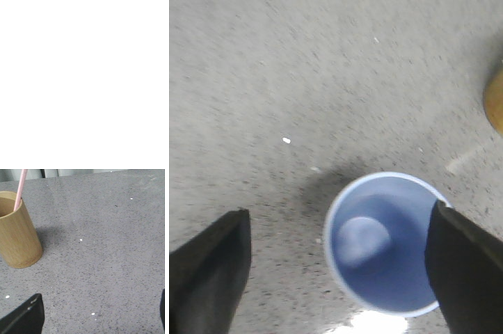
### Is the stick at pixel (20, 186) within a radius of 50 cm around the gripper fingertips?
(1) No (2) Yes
2

